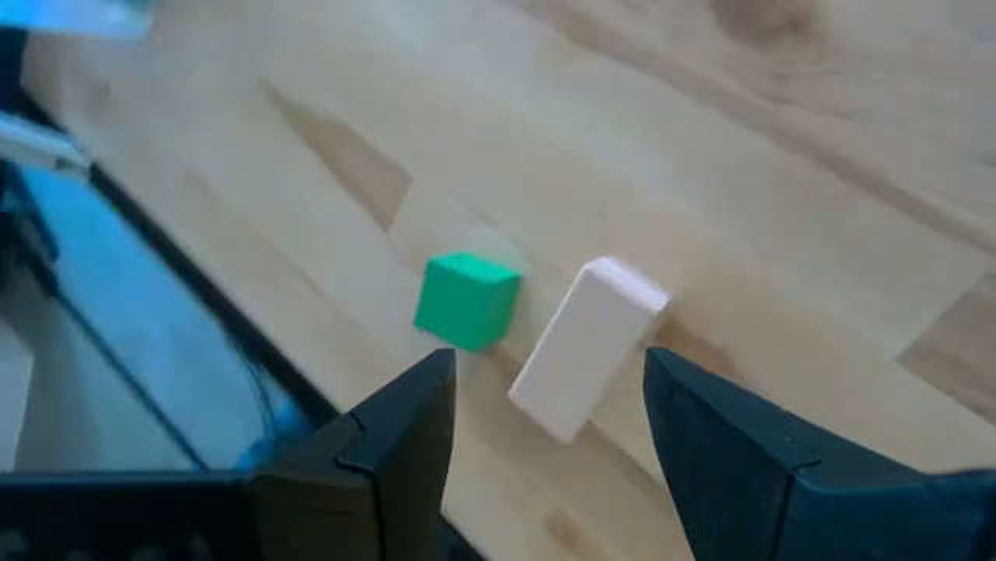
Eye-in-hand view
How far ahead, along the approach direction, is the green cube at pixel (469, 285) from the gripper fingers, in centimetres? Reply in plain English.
Roughly 8.5 cm ahead of the tips.

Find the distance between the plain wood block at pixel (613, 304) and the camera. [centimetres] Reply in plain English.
16.9 cm or so.

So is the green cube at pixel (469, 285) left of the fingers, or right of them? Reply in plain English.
For the green cube at pixel (469, 285), it's left.

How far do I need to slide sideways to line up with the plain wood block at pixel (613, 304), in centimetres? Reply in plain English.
My estimate is 2.4 cm to the right.

